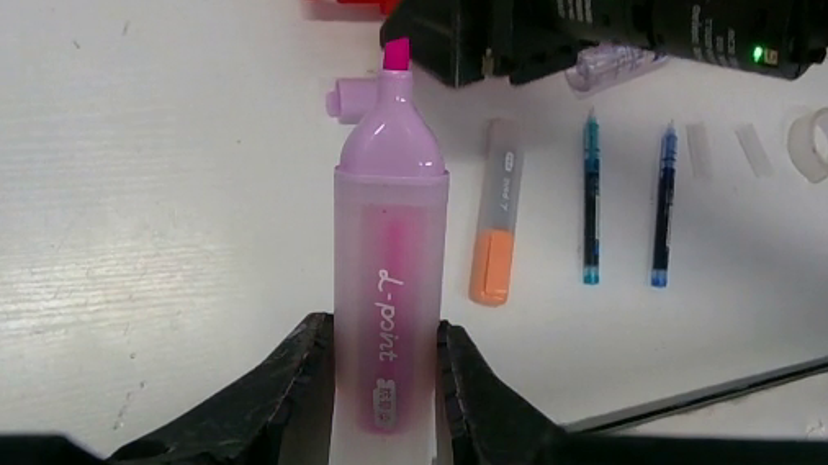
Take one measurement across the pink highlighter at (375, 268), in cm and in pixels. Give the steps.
Real size: about 2.3 cm
Endpoints: (335, 268), (442, 268)
Size in the image = 442 - 335 = 107 px
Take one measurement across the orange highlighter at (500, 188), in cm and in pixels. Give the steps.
Real size: about 12.2 cm
Endpoints: (487, 305), (508, 119)
Size in the image = sqrt((508 - 487)^2 + (305 - 119)^2) = 187 px
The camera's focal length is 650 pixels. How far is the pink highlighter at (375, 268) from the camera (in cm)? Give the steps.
Distance from the camera = focal length * real size / size in the image = 650 * 2.3 / 107 = 14.0 cm
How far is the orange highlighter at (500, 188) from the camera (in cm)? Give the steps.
Distance from the camera = focal length * real size / size in the image = 650 * 12.2 / 187 = 42.4 cm
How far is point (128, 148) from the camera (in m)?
0.352
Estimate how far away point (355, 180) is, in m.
0.128
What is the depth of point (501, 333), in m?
0.408
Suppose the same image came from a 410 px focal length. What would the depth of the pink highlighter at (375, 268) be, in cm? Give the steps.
Distance from the camera = focal length * real size / size in the image = 410 * 2.3 / 107 = 8.8 cm
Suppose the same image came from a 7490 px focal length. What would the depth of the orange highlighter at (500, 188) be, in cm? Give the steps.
Distance from the camera = focal length * real size / size in the image = 7490 * 12.2 / 187 = 488.7 cm
